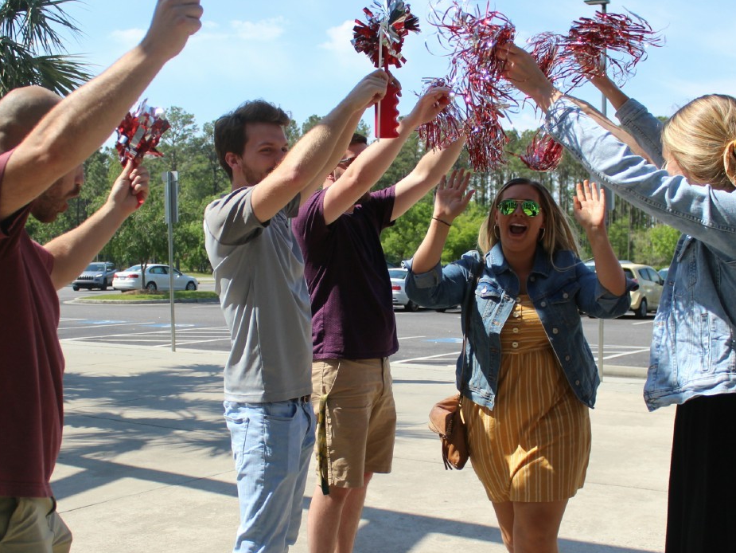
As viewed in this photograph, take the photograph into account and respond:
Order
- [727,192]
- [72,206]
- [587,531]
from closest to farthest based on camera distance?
[727,192] < [587,531] < [72,206]

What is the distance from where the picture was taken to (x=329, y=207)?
3409mm

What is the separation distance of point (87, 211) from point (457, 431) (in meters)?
76.5

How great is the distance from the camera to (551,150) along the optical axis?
333 centimetres

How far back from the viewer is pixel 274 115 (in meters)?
3.09

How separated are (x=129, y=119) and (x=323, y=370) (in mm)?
1335

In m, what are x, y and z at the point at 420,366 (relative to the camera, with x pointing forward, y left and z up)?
(12.65, -0.76, -1.32)

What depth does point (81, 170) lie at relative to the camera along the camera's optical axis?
7.06 feet

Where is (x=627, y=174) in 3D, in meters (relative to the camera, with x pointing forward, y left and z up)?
(2.26, -0.67, 0.26)

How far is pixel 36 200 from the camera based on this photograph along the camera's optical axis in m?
2.01

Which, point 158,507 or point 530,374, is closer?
point 530,374

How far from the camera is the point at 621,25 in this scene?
287cm

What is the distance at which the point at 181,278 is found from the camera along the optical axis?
43486 mm

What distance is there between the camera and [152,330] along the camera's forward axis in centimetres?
2068

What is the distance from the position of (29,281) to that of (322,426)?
5.92 feet

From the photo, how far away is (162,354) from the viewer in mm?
13706

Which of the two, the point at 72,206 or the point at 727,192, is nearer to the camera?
the point at 727,192

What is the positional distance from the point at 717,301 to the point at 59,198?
5.70 ft

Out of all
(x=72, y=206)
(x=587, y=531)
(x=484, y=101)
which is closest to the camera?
(x=484, y=101)

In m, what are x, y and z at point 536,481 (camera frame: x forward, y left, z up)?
(2.96, -0.58, -0.70)

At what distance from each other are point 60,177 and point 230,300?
3.68 feet

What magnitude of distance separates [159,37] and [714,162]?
1.50 meters

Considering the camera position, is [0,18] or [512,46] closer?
[512,46]
